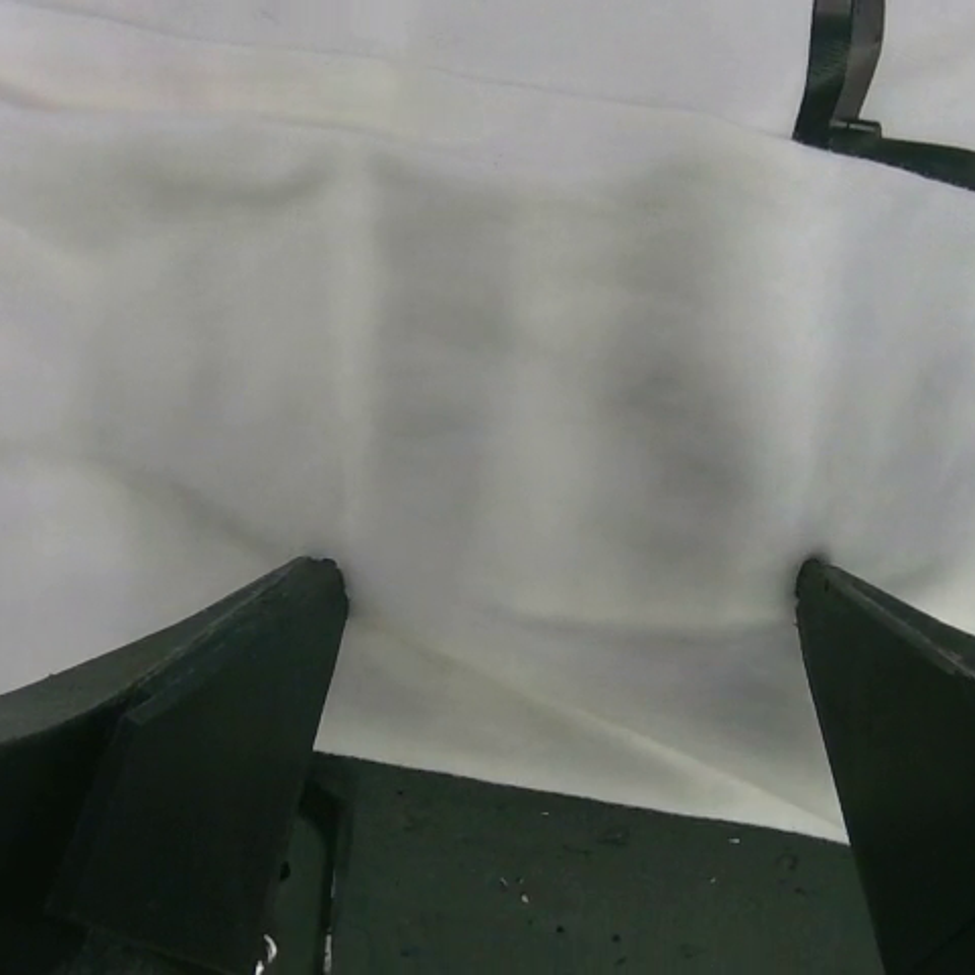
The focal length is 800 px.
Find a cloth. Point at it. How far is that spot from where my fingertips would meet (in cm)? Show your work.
Where the fingertips would meet: pixel (564, 590), depth ≈ 14.9 cm
Cloth: pixel (561, 360), depth ≈ 14.0 cm
Forward = object depth − fingertip depth = 14.0 − 14.9 = -0.9 cm
Right of the fingertips ≈ 0.0 cm
Down from the fingertips ≈ -4.1 cm
Distance = √(forward² + right² + down²) = √((-0.9)² + 0.0² + (-4.1)²) = 4.2 cm
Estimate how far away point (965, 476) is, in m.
0.139
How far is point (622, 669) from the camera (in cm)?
15.5
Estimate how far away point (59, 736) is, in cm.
7.2
